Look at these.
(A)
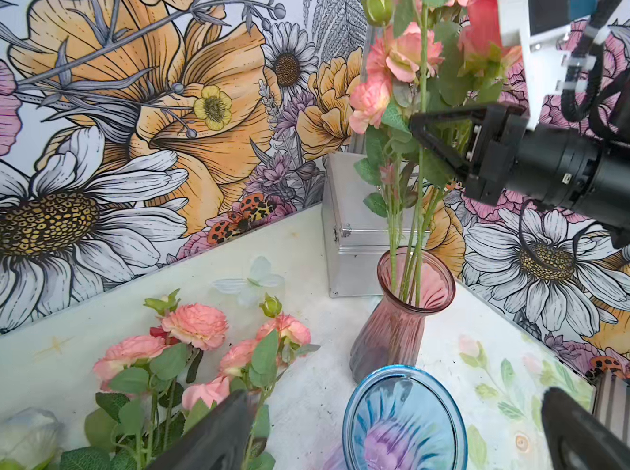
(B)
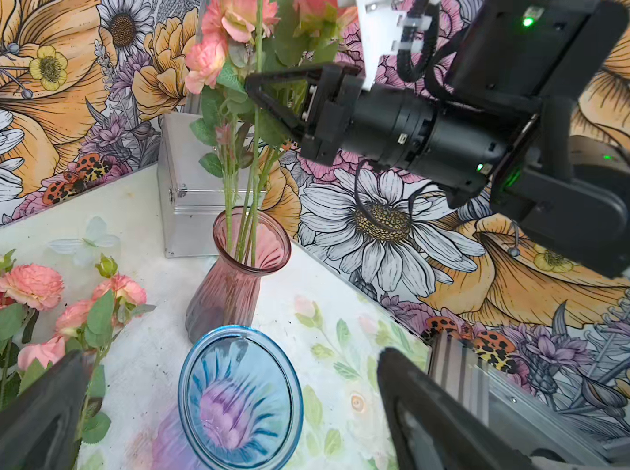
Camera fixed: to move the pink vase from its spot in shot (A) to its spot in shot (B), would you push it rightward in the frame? no
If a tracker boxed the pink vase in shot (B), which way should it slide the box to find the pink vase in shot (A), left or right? right
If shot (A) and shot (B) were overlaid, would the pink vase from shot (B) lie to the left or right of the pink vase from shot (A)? left
